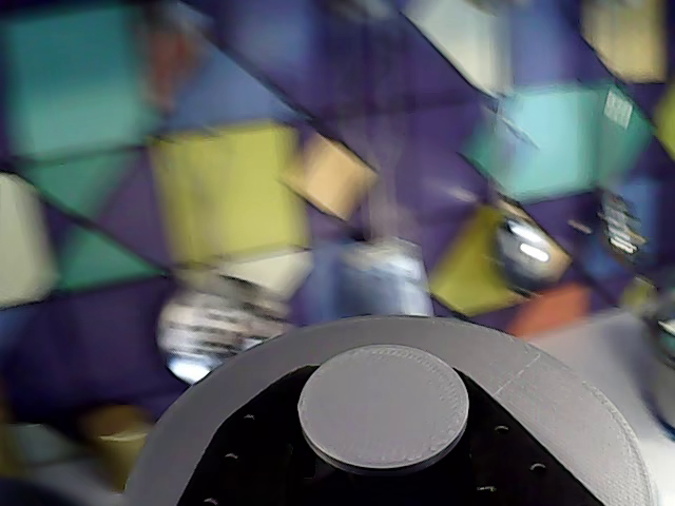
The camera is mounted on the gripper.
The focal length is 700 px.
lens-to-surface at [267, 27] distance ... 284 millimetres.
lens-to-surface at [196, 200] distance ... 303 millimetres.
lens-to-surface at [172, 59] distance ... 277 millimetres.
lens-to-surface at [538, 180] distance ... 357 millimetres.
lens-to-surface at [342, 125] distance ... 311 millimetres.
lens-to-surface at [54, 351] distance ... 309 millimetres.
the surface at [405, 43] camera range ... 306 millimetres.
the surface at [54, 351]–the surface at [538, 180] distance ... 252 millimetres.
